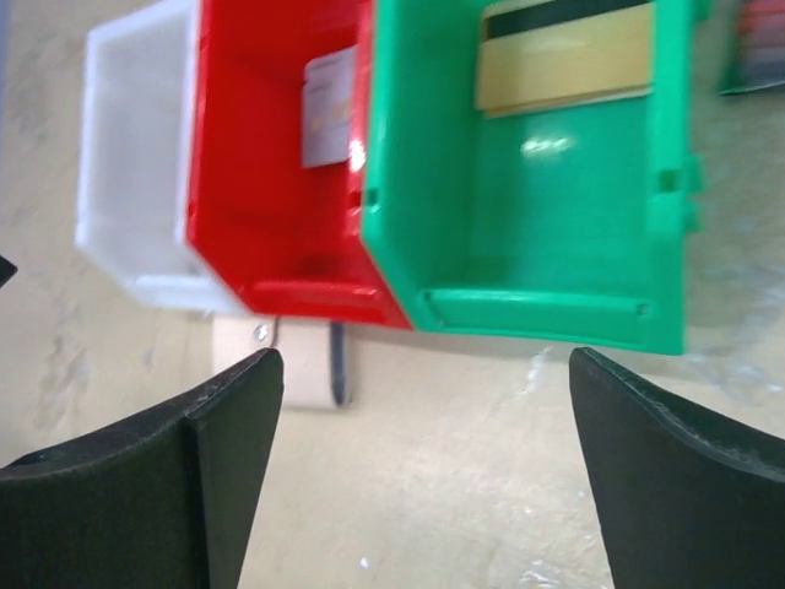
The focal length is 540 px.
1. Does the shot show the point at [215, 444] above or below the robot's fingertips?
Below.
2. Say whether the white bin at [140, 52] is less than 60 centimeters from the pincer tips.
Yes.
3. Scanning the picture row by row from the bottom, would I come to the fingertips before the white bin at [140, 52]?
Yes.
